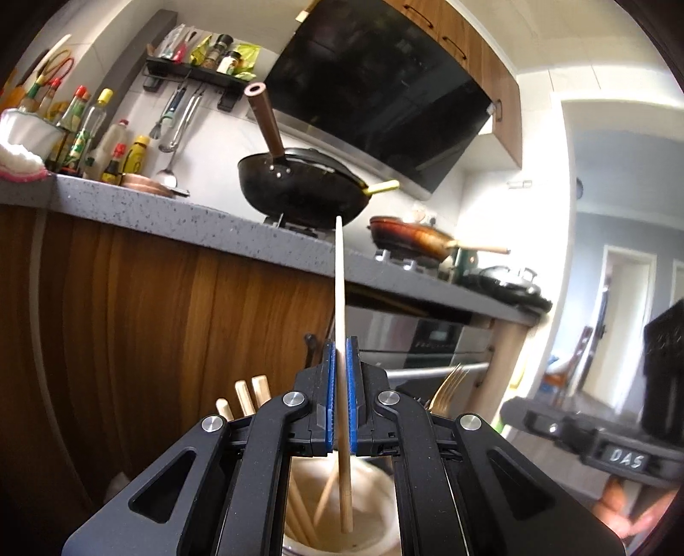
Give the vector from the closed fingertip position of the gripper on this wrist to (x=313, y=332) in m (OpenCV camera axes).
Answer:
(-0.044, 0.042, 0.270)

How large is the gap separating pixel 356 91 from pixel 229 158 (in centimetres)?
50.1

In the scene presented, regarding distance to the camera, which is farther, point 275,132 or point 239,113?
point 239,113

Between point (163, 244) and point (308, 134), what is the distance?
75.6cm

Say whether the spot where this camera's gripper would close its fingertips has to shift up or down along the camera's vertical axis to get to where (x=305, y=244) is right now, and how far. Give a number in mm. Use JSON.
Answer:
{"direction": "up", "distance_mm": 84}

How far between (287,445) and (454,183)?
1.571m

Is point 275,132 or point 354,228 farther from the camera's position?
point 354,228

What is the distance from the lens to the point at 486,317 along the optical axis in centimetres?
74.5

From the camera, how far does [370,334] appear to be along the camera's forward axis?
46.1cm

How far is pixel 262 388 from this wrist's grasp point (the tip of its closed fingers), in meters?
0.045

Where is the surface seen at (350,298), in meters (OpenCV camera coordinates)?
(0.014, 0.027, 0.439)

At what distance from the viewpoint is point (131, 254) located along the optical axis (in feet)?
0.802

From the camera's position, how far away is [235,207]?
2.671ft

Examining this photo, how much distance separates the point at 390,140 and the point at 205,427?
42.66 inches

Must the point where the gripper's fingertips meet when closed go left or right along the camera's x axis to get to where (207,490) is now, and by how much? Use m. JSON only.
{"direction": "left", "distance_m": 0.033}

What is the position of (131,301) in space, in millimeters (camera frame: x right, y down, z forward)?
(-266, 24, 253)

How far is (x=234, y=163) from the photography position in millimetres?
774

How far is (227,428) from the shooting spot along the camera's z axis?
0.065 metres

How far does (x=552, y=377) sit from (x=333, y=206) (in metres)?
2.187

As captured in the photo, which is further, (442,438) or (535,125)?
(535,125)

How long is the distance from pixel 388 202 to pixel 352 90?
527mm

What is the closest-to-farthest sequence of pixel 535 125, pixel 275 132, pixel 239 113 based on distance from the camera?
pixel 275 132 < pixel 239 113 < pixel 535 125

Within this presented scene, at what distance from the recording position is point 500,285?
825mm

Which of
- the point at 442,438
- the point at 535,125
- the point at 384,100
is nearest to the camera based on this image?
the point at 442,438

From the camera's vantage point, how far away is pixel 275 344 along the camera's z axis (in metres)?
0.371

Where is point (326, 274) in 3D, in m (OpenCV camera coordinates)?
(-0.022, -0.011, 0.361)

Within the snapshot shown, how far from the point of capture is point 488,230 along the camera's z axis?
1210 millimetres
